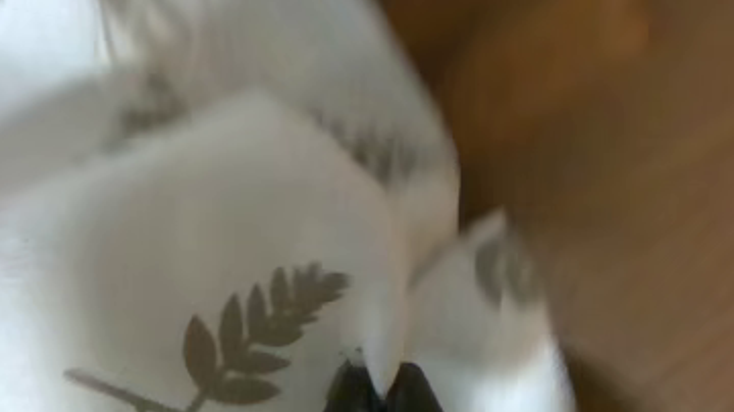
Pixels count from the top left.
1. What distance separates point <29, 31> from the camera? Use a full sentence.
The distance between the lens and point <29, 31> is 4.7 inches.
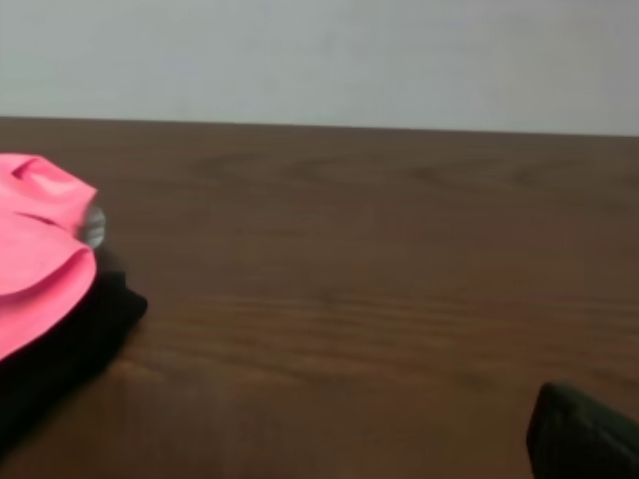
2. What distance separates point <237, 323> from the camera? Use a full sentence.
The distance between the lens and point <237, 323> is 14.2 inches.
